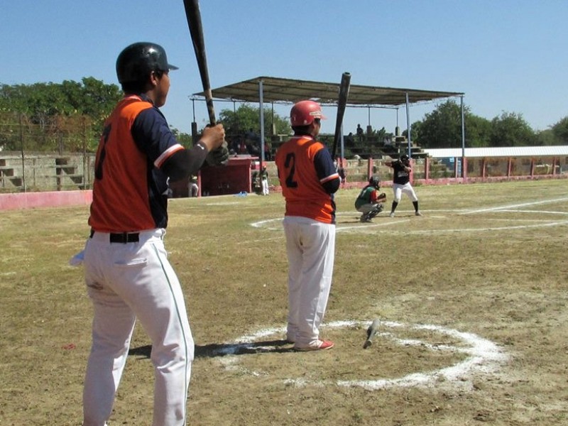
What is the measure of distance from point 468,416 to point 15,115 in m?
29.3

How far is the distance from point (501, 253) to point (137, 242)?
27.2 feet

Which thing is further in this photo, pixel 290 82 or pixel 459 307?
pixel 290 82

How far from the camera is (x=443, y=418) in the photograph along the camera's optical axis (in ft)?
13.1

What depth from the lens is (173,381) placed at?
132 inches

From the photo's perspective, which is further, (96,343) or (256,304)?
(256,304)

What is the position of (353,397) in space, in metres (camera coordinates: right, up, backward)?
(0.48, -1.28, -4.42)

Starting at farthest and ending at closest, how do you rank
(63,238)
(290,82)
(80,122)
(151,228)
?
(290,82), (80,122), (63,238), (151,228)

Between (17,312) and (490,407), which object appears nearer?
(490,407)

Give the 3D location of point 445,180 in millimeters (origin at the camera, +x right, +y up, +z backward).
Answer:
(11650, 2330, -46125)

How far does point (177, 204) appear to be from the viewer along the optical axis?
28.1 m

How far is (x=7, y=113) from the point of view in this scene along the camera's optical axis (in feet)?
98.7

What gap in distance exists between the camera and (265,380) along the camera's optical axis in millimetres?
4883

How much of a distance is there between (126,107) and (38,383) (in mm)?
2720

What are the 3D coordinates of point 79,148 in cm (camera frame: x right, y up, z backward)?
(-1064, 337, -3322)

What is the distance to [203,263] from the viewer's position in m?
10.7

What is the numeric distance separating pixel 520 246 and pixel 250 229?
6771 millimetres

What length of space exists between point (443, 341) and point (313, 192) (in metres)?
1.79

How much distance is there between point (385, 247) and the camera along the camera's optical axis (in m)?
11.6

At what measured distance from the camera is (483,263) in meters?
9.51

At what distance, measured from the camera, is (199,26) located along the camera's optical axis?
4.08 meters

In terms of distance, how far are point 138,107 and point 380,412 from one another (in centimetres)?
245

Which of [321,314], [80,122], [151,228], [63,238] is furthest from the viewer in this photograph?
[80,122]
